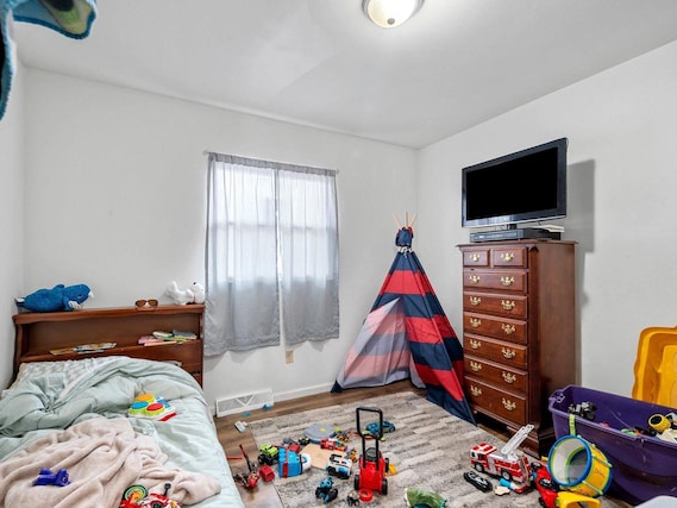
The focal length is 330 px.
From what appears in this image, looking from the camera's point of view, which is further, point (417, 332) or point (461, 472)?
point (417, 332)

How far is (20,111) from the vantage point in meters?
2.03

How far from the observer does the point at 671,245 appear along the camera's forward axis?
2017 millimetres

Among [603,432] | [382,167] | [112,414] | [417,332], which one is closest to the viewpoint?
[112,414]

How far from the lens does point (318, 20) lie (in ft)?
5.68

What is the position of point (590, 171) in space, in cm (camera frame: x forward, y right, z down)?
(236, 174, -57)

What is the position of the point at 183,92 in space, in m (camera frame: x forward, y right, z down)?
(2.46, -1.17, -1.22)

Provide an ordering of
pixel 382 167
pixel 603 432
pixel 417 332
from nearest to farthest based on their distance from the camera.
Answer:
1. pixel 603 432
2. pixel 417 332
3. pixel 382 167

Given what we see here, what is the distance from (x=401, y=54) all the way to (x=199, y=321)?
7.49 ft

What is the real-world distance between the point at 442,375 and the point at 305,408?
118cm

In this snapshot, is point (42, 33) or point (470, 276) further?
point (470, 276)

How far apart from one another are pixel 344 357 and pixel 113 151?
104 inches

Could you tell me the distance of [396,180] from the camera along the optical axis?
12.1 feet

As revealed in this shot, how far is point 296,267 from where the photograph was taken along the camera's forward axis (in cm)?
301

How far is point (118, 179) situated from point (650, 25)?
3.40 metres

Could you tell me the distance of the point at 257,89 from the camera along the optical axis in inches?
95.8

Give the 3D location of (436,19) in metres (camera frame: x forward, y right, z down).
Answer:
(1.74, 0.50, -1.21)

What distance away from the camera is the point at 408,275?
3194mm

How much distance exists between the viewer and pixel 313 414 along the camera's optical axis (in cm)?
266

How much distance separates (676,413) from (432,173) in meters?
2.61

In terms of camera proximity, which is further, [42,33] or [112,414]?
[42,33]

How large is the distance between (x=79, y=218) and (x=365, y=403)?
2.64 m

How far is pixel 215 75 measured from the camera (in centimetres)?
224
